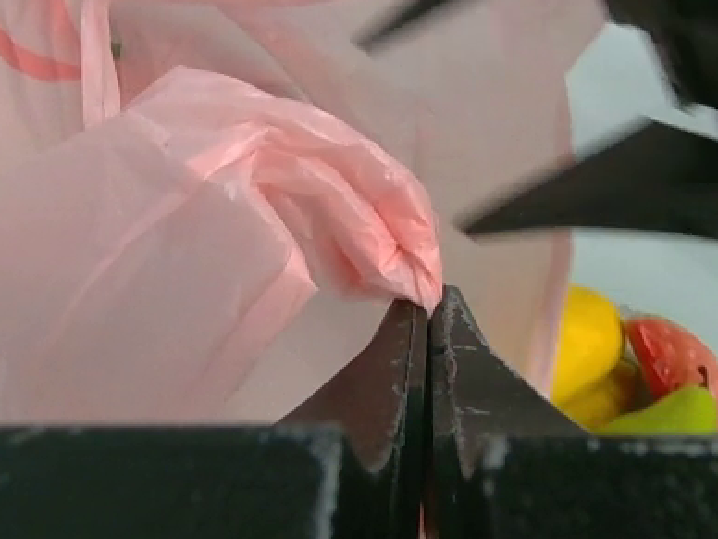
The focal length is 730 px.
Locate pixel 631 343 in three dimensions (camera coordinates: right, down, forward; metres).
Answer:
(0.151, 0.041, 0.386)

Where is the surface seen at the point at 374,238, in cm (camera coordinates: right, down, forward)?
(0.3, -0.6, 13.3)

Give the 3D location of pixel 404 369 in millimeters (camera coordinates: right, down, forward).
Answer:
(6, 13, 100)

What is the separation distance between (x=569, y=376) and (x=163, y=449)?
1.173 feet

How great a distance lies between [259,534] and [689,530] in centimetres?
1.9

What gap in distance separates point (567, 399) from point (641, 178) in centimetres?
20.8

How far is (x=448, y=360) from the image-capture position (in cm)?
10.3

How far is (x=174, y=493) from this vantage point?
1.33 inches

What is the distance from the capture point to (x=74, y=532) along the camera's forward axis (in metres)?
0.033

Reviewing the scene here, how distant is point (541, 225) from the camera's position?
224 millimetres

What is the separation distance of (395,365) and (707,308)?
1.539ft

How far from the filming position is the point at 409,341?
11.2 centimetres

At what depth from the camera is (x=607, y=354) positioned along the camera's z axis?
0.378 m

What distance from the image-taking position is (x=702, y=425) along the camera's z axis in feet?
1.105

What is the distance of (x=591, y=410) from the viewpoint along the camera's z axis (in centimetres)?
38.7

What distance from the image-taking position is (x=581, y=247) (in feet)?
1.616

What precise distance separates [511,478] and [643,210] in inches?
7.24
